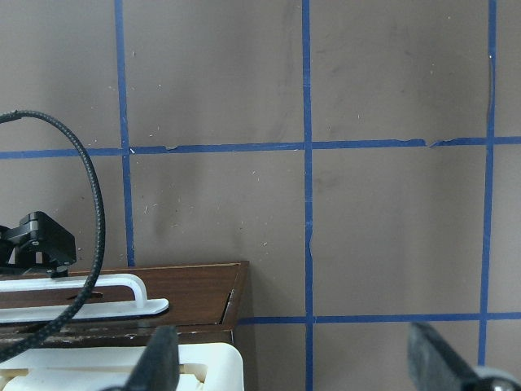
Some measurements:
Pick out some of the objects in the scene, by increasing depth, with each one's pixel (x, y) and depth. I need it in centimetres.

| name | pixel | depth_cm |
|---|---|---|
| white plastic container | [215, 366] | 29.3 |
| white plastic handle | [134, 283] | 38.2 |
| brown wooden box | [203, 299] | 39.1 |

